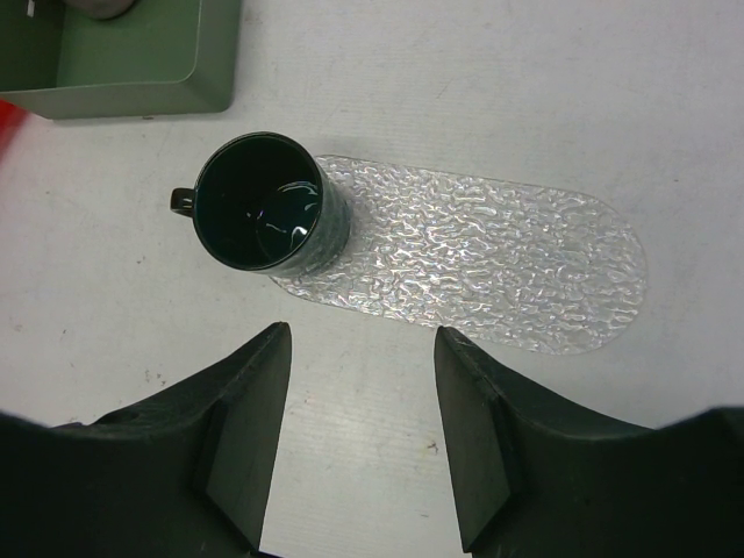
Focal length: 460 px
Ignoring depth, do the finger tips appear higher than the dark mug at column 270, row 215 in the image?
No.

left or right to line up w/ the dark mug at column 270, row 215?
Left.

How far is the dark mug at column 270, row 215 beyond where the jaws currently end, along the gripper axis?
About 19.2 cm.

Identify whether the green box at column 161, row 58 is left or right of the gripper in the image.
Left.

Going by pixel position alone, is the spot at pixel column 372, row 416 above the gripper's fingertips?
No.

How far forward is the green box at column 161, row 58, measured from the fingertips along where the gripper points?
About 33.7 cm.

